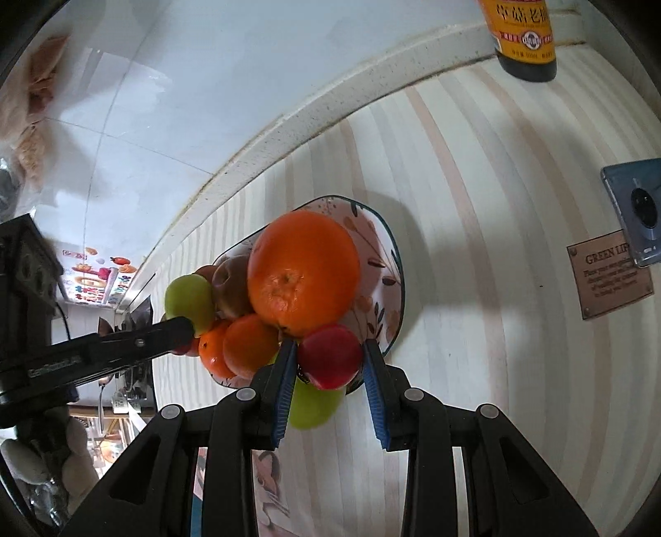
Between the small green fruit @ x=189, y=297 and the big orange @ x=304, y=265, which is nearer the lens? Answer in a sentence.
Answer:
When the big orange @ x=304, y=265 and the small green fruit @ x=189, y=297 are compared by distance to the camera, the closer is the big orange.
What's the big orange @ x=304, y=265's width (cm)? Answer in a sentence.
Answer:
The true width of the big orange @ x=304, y=265 is 7.1 cm.
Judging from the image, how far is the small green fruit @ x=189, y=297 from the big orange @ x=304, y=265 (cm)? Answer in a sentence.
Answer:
The vector from the small green fruit @ x=189, y=297 to the big orange @ x=304, y=265 has a length of 13.4 cm.
